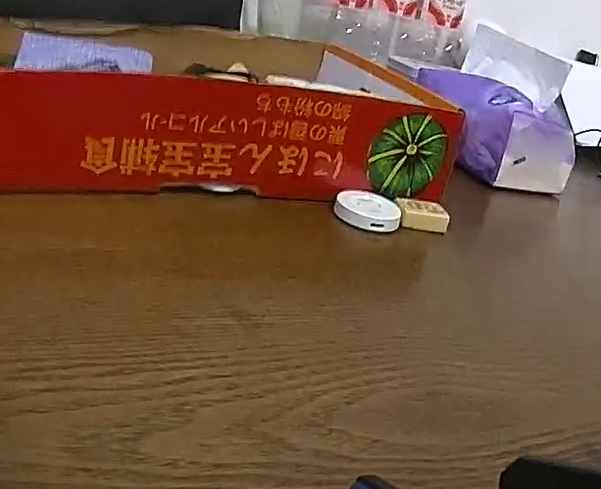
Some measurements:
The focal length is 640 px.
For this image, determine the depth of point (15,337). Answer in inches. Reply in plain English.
The depth is 8.2 in.

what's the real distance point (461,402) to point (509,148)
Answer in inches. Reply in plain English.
I get 12.2 in.

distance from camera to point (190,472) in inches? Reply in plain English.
Roughly 6.8 in from the viewpoint.

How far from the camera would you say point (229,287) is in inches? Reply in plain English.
10.7 in, roughly.

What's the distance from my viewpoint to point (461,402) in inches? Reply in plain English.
It's 9.2 in away.

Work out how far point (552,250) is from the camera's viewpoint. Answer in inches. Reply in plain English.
The camera is 16.2 in from point (552,250).

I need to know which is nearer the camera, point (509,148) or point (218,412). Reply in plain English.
The nearer one is point (218,412).

